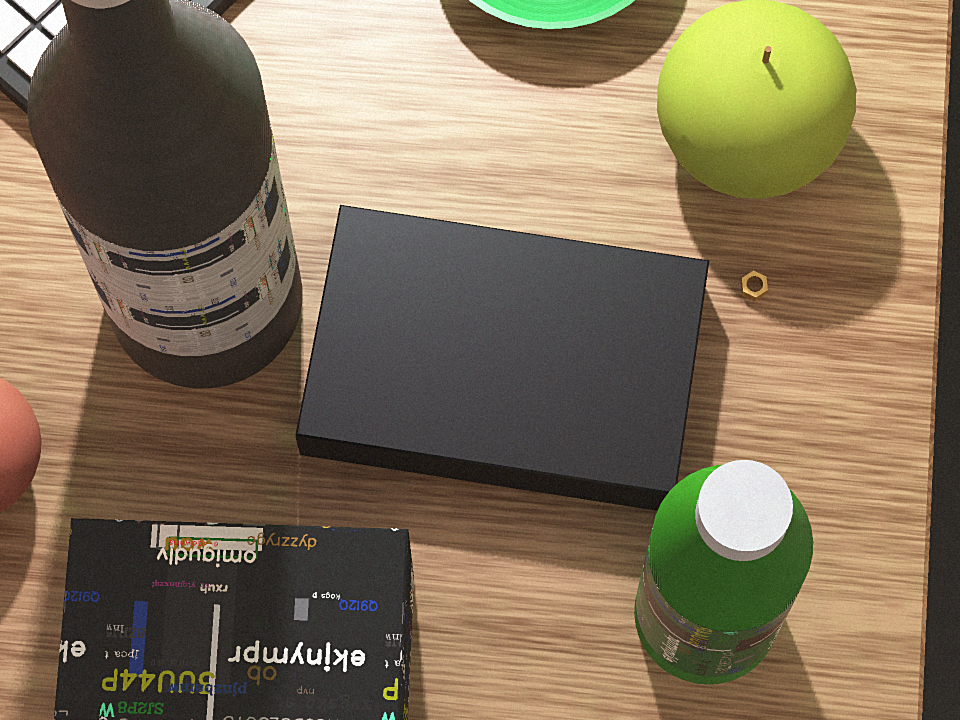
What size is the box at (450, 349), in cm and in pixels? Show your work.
Physical size ≈ 14.2 cm
Endpoints: (316, 329), (690, 386)
Size in the image = √((690 - 316)² + (386 - 329)²) = 378 px
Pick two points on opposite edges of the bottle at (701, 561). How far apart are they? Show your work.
Physical size ≈ 5.2 cm
Endpoints: (650, 536), (791, 605)
Size in the image = √((791 - 650)² + (605 - 536)²) = 157 px
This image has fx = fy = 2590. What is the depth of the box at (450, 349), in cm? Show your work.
Depth = focal length × physical size / size in the image = 2590 × 14.2 / 378 = 97.3 cm
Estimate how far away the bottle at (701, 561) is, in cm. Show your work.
Depth = focal length × physical size / size in the image = 2590 × 5.2 / 157 = 85.8 cm
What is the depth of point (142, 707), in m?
0.885
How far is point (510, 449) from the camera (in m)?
0.962
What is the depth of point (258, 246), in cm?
89.6
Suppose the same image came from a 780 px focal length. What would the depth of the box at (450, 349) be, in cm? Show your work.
Depth = focal length × physical size / size in the image = 780 × 14.2 / 378 = 29.3 cm
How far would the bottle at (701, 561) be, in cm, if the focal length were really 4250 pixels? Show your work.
Depth = focal length × physical size / size in the image = 4250 × 5.2 / 157 = 140.8 cm
